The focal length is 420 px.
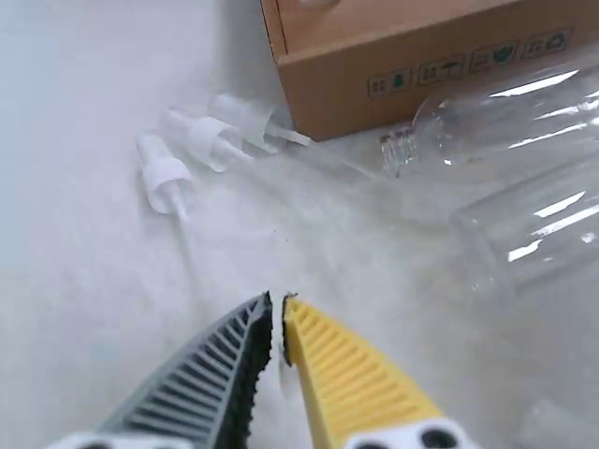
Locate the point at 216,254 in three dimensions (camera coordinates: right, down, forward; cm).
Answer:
(-4.5, 1.6, 22.7)

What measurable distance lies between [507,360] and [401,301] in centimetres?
4.8

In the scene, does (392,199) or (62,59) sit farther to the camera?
(62,59)

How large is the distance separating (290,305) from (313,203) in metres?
0.105

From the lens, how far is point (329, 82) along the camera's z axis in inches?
8.13

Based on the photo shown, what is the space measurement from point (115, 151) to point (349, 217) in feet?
0.543

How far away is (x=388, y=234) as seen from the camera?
0.693ft

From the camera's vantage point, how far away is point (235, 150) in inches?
9.95

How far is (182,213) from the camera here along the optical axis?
24.0cm

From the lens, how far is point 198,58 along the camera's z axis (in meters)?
0.302

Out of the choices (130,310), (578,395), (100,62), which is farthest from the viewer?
(100,62)

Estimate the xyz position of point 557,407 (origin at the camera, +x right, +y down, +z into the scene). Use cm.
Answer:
(9.7, 6.9, 16.0)

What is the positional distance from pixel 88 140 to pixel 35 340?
133 millimetres

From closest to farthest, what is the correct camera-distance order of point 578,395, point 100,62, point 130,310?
point 578,395 → point 130,310 → point 100,62

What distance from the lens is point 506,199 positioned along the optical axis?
20.0 centimetres

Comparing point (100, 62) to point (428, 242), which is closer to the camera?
point (428, 242)

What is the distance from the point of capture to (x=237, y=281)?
0.218 metres

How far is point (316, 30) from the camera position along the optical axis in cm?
29.1

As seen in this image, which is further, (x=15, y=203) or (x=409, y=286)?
(x=15, y=203)

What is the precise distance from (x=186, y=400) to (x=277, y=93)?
0.217 meters

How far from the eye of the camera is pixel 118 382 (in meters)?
0.209

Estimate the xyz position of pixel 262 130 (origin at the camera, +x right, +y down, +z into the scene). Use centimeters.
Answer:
(-2.2, -5.6, 24.6)

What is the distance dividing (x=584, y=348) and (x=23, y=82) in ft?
1.326
